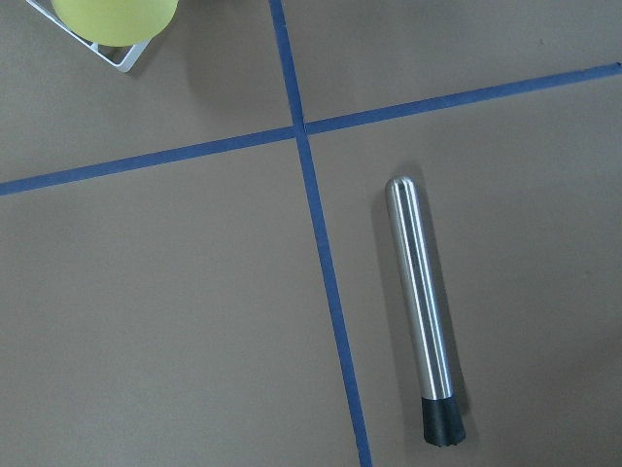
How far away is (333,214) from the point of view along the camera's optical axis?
36.4 cm

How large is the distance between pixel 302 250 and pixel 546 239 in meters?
0.198

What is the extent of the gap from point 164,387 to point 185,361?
0.088ft

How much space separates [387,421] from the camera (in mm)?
367

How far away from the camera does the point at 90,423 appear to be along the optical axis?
1.197 feet

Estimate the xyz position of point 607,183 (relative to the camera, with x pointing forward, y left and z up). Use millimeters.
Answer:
(366, -240, 43)

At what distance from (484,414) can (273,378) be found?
174 mm

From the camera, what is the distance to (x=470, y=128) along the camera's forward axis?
364 mm

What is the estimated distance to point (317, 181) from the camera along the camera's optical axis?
14.30 inches

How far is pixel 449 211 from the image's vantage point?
0.365 m

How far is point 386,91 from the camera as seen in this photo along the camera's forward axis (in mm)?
363

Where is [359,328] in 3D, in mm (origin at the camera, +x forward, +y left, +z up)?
(366, -38, -74)

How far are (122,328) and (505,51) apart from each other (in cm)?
38.0

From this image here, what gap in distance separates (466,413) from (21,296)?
37.2 centimetres

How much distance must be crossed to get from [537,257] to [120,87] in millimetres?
362

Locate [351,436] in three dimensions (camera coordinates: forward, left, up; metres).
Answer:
(0.367, -0.032, -0.162)

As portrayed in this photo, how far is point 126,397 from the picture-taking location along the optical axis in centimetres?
36.5

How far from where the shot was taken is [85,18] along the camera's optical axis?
26.2cm
